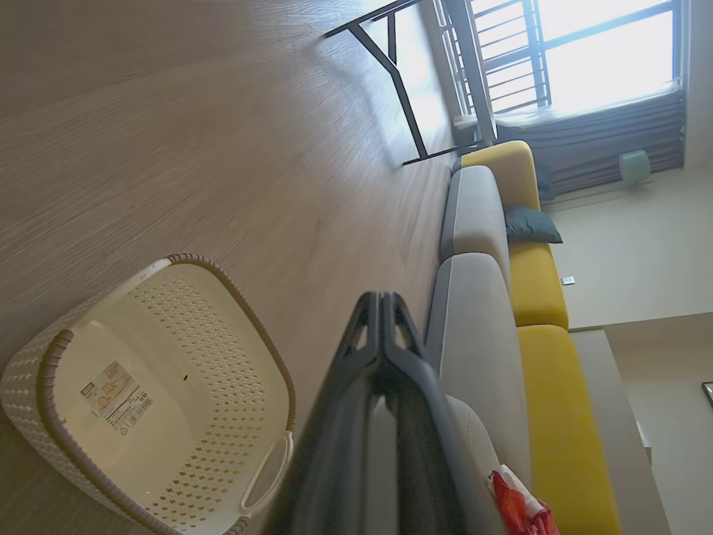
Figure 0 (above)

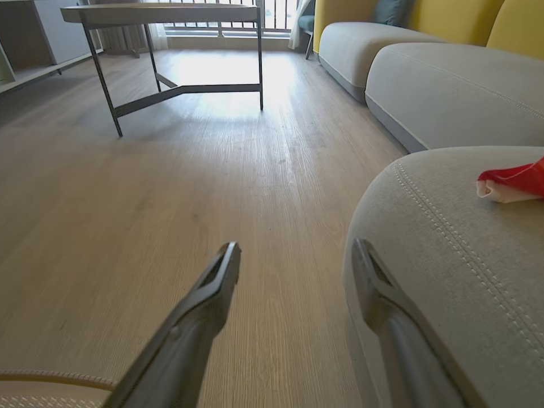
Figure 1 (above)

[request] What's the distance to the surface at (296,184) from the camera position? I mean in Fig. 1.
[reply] 0.94 metres
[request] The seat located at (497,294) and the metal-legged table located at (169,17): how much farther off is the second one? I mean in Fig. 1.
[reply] 0.80 metres
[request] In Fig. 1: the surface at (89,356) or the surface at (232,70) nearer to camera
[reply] The surface at (89,356)
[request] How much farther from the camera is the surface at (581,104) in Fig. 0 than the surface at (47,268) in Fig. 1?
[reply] 2.47 metres
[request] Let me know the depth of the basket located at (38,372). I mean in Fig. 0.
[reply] 0.30 metres
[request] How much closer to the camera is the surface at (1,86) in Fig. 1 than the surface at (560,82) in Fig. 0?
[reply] 1.89 metres
